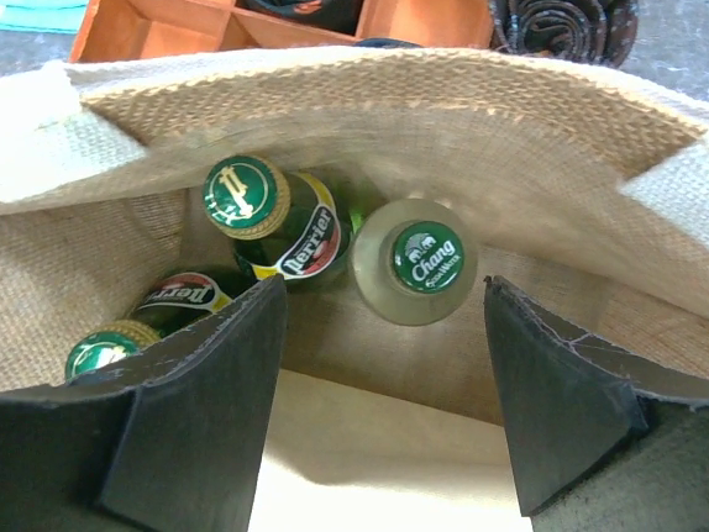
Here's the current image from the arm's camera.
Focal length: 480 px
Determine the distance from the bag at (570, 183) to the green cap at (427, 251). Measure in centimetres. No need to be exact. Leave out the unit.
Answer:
5
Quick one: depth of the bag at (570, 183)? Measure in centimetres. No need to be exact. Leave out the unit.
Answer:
15
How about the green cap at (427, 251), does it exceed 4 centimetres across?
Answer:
no
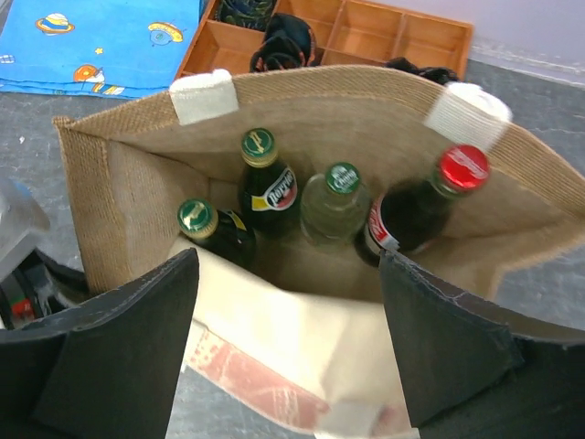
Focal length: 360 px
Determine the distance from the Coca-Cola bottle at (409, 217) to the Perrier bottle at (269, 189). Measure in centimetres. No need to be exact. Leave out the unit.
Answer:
12
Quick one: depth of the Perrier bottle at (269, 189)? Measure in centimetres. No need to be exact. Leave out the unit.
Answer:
31
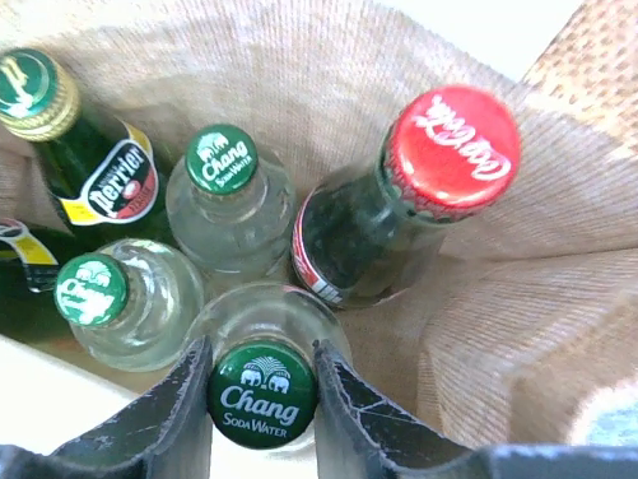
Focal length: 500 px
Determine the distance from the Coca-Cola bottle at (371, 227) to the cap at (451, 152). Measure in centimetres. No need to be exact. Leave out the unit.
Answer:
5
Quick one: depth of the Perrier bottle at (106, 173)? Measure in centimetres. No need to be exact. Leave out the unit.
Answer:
21
